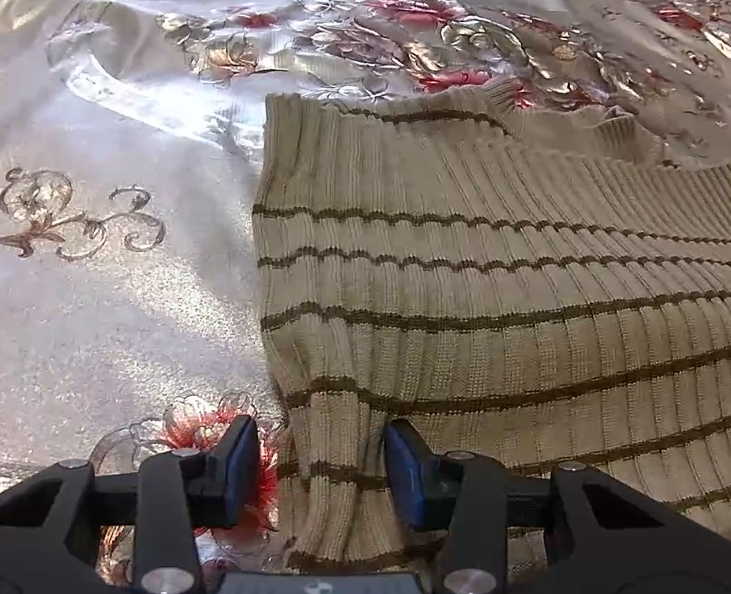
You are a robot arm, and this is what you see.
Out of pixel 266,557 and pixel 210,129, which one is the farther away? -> pixel 210,129
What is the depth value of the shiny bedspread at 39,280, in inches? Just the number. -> 6.9
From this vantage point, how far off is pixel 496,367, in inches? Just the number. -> 6.6
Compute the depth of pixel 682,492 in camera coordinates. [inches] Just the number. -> 5.9
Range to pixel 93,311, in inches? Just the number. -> 6.8
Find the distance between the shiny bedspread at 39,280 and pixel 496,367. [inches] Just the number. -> 6.9
